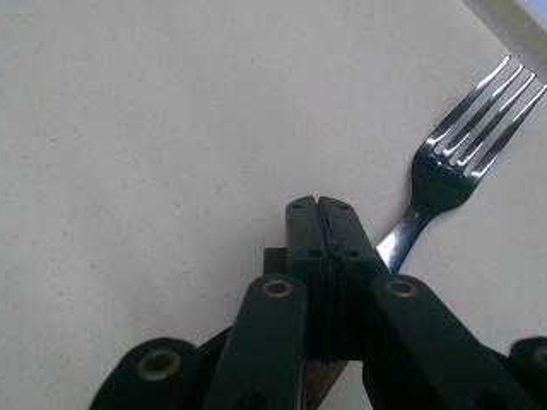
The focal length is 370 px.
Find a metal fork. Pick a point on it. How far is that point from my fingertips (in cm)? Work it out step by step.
Where the fingertips would meet: at (314, 226), depth ≈ 11.2 cm
Metal fork: at (443, 181), depth ≈ 13.0 cm
Ahead = object depth − fingertip depth = 13.0 − 11.2 = 1.8 cm
Right of the fingertips ≈ 4.7 cm
Down from the fingertips ≈ -1.5 cm
Distance = √(ahead² + right² + down²) = √(1.8² + 4.7² + (-1.5)²) = 5.3 cm
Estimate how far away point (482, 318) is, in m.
0.114
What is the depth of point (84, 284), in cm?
9.9
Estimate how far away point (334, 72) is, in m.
0.141
